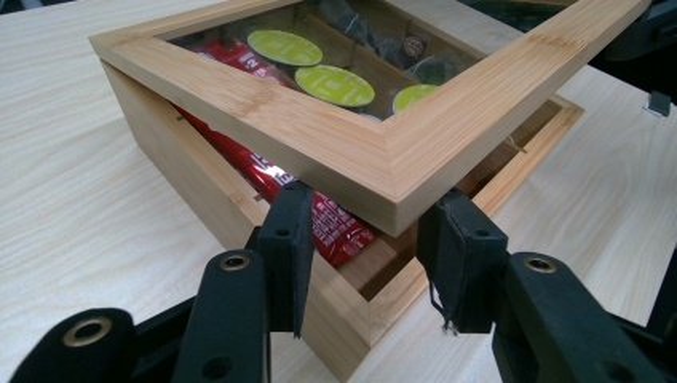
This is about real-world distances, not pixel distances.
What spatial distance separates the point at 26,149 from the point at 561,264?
1.098 feet

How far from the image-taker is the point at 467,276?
0.238 feet

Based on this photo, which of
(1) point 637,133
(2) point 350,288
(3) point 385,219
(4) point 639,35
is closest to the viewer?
(3) point 385,219

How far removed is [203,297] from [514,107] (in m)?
0.096

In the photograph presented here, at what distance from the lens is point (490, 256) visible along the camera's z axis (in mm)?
71

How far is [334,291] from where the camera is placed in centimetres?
13.6

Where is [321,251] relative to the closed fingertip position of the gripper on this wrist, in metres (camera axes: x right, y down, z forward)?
(-0.017, 0.020, 0.044)

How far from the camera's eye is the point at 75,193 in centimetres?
23.5

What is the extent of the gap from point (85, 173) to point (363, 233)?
8.35 inches

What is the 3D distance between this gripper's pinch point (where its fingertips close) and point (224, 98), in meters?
0.068

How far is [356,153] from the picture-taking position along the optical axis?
8.9 cm

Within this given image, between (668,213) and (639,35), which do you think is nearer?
(639,35)

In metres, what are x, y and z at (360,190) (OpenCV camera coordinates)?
(0.005, 0.000, 0.082)

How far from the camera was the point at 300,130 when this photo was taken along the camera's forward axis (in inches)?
3.88

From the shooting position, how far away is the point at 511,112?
101mm

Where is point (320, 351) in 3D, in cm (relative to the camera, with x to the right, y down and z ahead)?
(-1.0, 8.4, 18.1)

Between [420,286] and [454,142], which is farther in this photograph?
[420,286]

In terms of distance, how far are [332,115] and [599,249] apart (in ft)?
0.847

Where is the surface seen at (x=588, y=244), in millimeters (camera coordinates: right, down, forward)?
(188, 40, 259)

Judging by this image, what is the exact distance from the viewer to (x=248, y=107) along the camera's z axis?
0.116 meters

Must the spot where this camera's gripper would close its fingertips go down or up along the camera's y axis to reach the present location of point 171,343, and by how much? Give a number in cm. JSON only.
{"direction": "down", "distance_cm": 2.1}

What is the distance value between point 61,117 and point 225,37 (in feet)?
0.520

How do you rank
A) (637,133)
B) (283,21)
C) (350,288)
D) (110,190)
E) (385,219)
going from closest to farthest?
(385,219), (350,288), (110,190), (283,21), (637,133)

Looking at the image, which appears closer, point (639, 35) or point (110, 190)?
point (639, 35)

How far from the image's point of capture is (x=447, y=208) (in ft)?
0.273

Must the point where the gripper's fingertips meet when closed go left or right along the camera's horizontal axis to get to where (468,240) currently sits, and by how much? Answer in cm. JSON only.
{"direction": "right", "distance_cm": 1.7}

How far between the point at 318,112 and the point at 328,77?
13.1 cm
